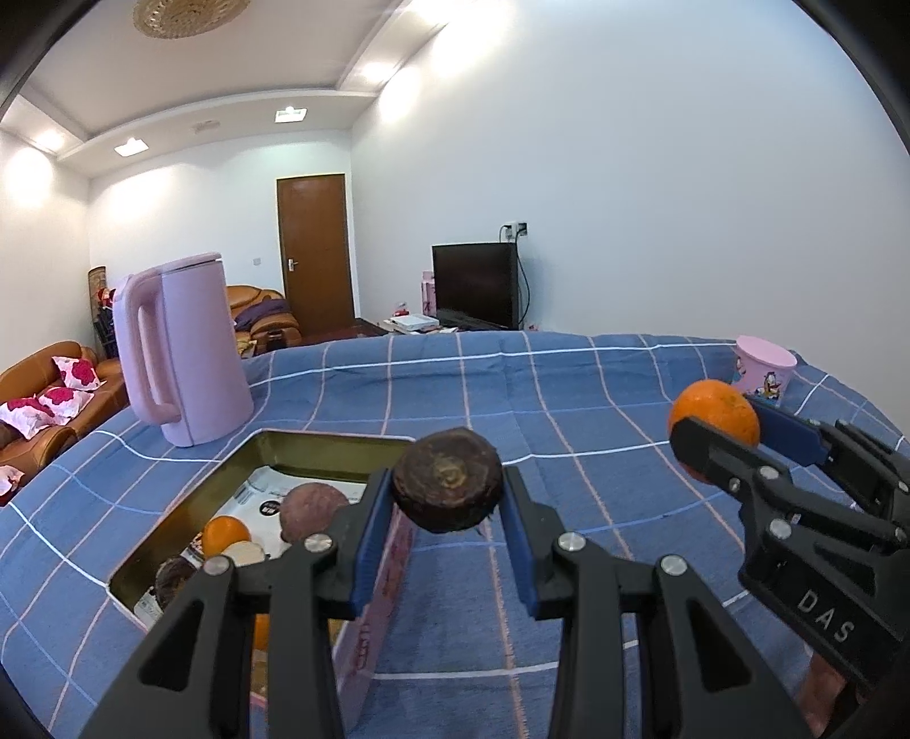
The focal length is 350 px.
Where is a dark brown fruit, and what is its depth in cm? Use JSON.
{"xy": [448, 479], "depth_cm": 10.5}
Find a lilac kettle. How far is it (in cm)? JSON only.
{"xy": [182, 350], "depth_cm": 30.0}
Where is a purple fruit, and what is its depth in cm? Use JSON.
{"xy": [314, 510], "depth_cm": 18.3}
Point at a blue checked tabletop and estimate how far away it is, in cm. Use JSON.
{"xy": [569, 398], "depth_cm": 39.8}
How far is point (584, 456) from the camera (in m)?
0.293
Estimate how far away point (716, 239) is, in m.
0.812
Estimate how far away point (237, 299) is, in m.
3.174
